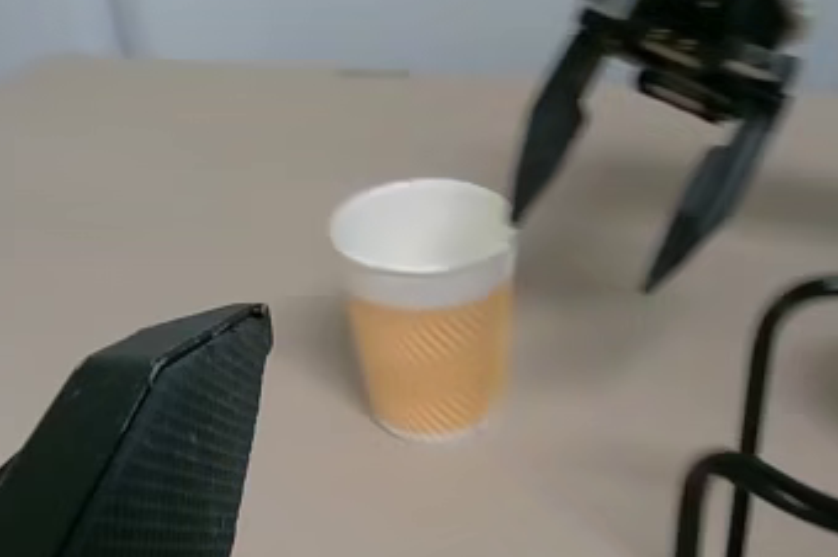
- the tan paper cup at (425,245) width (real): 2.5 in.
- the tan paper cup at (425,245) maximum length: 4.0 in.
